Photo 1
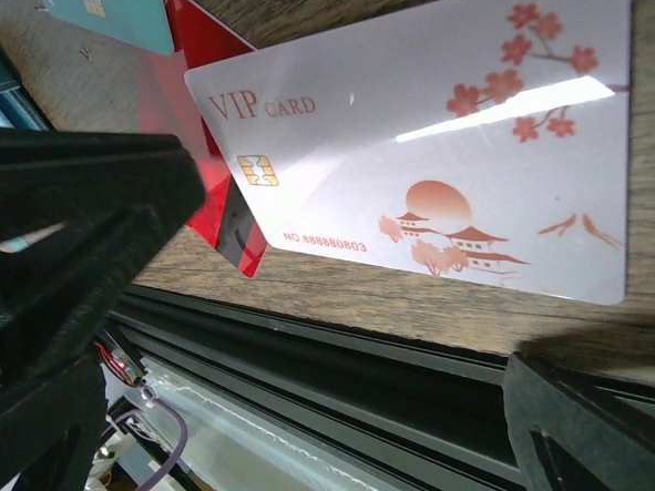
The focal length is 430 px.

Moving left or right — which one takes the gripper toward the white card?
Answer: Right
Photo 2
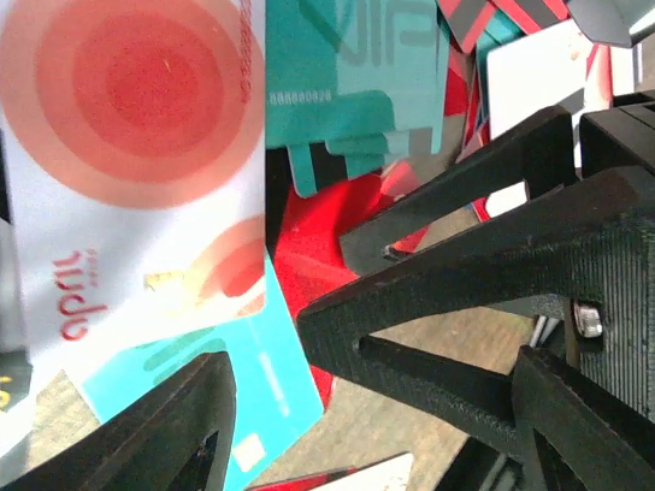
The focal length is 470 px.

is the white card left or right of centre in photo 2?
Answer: Left
